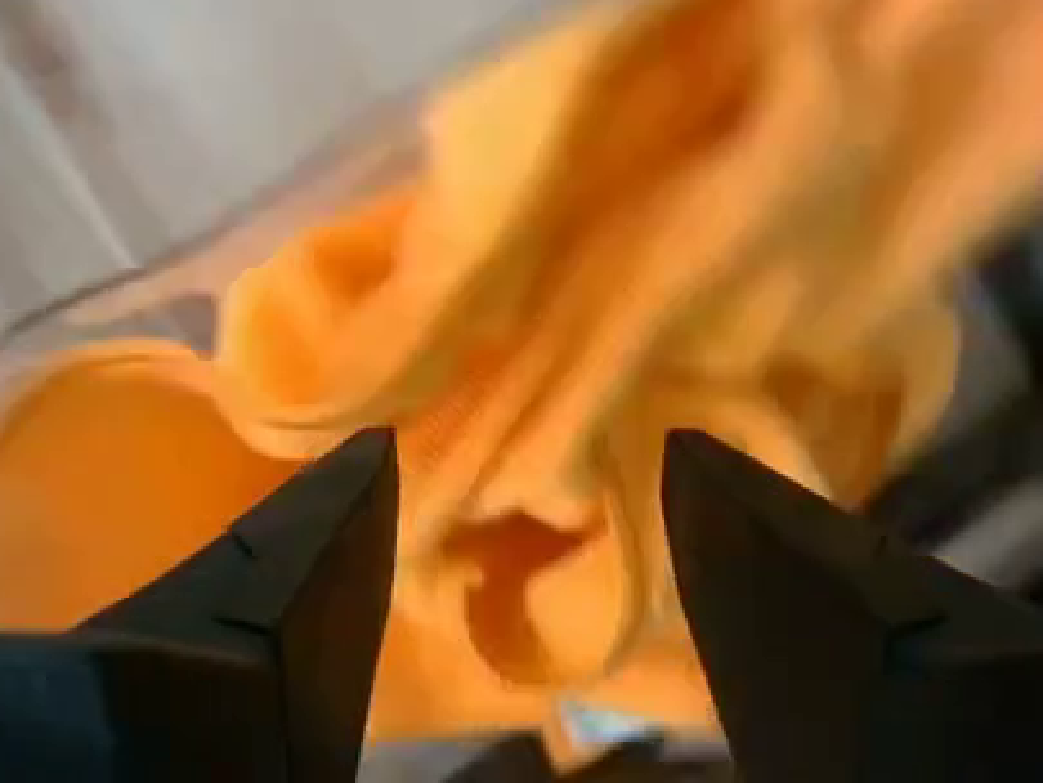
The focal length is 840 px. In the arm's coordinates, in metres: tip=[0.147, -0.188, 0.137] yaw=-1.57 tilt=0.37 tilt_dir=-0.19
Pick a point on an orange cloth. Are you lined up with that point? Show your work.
Orange cloth: at (627, 328)
Going straight down, the gripper lands at: (498, 428)
Error right in the picture ≈ 0.024 m
Error up in the picture ≈ 0.020 m
Picture right, in the arm's axes = (cos(yaw), sin(yaw)) = (cos(-1.57), sin(-1.57)) = (0.001, -1.000)
Picture up, in the arm's axes = (-sin(yaw), cos(yaw)) = (1.000, 0.001)
Move = error right × picture right + error up × picture up = 0.024 × (0.001, -1.000) + 0.020 × (1.000, 0.001) = (0.020, -0.024) m
New position = tip + move = (0.147, -0.188) + (0.020, -0.024) = (0.167, -0.212) m
Length of the move = √(0.020² + (-0.024)²) = 0.031 m
Lined up (within 0.02 m)? 0.031 ≥ 0.02, so no
